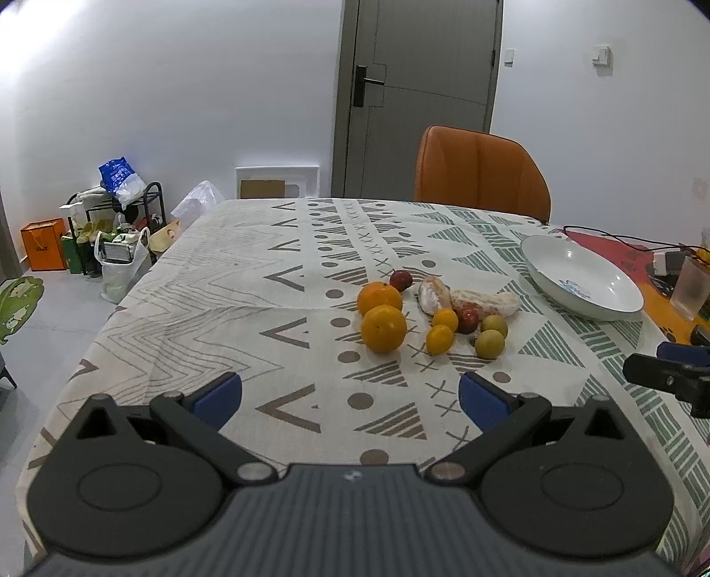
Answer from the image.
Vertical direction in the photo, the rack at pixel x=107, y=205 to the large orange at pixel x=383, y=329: down.
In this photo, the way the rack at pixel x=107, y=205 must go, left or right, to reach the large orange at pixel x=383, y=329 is right.
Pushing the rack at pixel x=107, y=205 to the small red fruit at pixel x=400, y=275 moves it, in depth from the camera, closer
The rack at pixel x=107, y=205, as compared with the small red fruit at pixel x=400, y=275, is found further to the left in the image.
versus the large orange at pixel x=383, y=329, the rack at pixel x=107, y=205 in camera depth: farther
